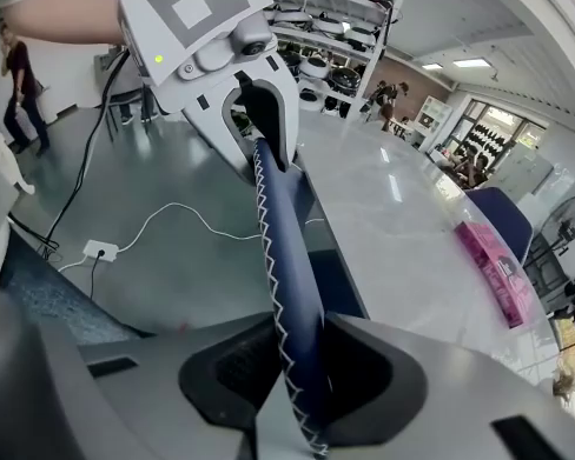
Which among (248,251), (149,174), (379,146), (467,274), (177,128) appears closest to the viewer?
(467,274)

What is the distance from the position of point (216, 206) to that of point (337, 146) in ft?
3.312

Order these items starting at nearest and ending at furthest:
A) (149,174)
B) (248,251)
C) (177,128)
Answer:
(248,251), (149,174), (177,128)

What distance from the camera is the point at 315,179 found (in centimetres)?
28.9

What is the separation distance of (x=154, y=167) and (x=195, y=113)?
1657 millimetres

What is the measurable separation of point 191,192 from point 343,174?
1240mm

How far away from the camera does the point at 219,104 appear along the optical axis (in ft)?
0.417

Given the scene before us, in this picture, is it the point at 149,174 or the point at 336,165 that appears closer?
the point at 336,165

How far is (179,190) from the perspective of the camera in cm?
122.7

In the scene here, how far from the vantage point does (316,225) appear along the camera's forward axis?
1271mm

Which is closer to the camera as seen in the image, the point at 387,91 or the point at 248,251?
the point at 248,251

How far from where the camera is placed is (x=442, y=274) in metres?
0.203

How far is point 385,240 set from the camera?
226 mm

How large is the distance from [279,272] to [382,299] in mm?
131

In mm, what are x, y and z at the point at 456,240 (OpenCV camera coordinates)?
(341, 24, 268)

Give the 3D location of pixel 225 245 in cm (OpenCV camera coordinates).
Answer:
(-36.6, 9.0, 103.6)

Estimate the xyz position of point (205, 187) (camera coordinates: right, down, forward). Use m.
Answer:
(-0.633, -0.321, 1.306)

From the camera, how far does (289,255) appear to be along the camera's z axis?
0.366ft

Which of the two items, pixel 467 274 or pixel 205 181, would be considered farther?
pixel 205 181

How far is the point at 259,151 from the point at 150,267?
3.366ft

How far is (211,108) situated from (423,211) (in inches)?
15.54

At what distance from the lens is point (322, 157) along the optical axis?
35.4 cm

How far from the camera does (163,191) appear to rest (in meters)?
1.184
